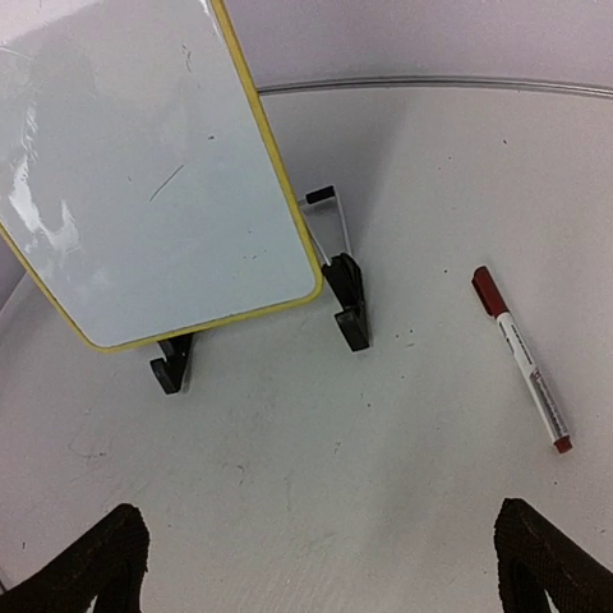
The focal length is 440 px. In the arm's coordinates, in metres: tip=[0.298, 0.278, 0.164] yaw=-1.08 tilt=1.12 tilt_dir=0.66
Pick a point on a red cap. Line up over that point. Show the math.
Red cap: at (489, 293)
Going straight down, the gripper lands at: (427, 558)
Error right in the image ~ 0.065 m
Error up in the image ~ 0.165 m
Image right, in the arm's axes = (cos(yaw), sin(yaw)) = (cos(-1.08), sin(-1.08)) = (0.471, -0.882)
Image up, in the arm's axes = (-sin(yaw), cos(yaw)) = (0.882, 0.471)
Move = error right * image right + error up * image up = 0.065 * (0.471, -0.882) + 0.165 * (0.882, 0.471) = (0.176, 0.020) m
New position = tip + move = (0.298, 0.278) + (0.176, 0.020) = (0.474, 0.298) m
Length of the move = sqrt(0.176**2 + 0.020**2) = 0.177 m
Lined up before moving (within 0.02 m)? 0.177 >= 0.02, so no
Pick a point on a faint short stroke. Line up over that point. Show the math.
Faint short stroke: at (166, 181)
Going straight down, the gripper lands at: (427, 558)
Error right in the image ~ -0.110 m
Error up in the image ~ 0.200 m
Image right, in the arm's axes = (cos(yaw), sin(yaw)) = (cos(-1.08), sin(-1.08)) = (0.471, -0.882)
Image up, in the arm's axes = (-sin(yaw), cos(yaw)) = (0.882, 0.471)
Move = error right * image right + error up * image up = -0.110 * (0.471, -0.882) + 0.200 * (0.882, 0.471) = (0.125, 0.191) m
New position = tip + move = (0.298, 0.278) + (0.125, 0.191) = (0.423, 0.469) m
Length of the move = sqrt(0.125**2 + 0.191**2) = 0.228 m
Lined up before moving (within 0.02 m)? 0.228 >= 0.02, so no
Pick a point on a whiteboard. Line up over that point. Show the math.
Whiteboard: at (127, 166)
Going straight down, the gripper lands at: (427, 558)
Error right in the image ~ -0.128 m
Error up in the image ~ 0.203 m
Image right, in the arm's axes = (cos(yaw), sin(yaw)) = (cos(-1.08), sin(-1.08)) = (0.471, -0.882)
Image up, in the arm's axes = (-sin(yaw), cos(yaw)) = (0.882, 0.471)
Move = error right * image right + error up * image up = -0.128 * (0.471, -0.882) + 0.203 * (0.882, 0.471) = (0.119, 0.209) m
New position = tip + move = (0.298, 0.278) + (0.119, 0.209) = (0.417, 0.487) m
Length of the move = sqrt(0.119**2 + 0.209**2) = 0.241 m
Lined up before moving (within 0.02 m)? 0.241 >= 0.02, so no
